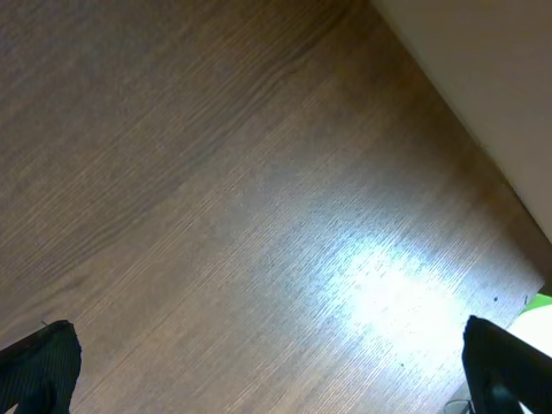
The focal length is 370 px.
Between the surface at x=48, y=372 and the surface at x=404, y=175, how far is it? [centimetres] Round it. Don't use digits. thirty-eight centimetres
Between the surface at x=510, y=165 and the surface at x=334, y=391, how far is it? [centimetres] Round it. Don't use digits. thirty centimetres
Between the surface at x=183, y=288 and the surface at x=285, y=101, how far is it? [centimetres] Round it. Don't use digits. twenty centimetres
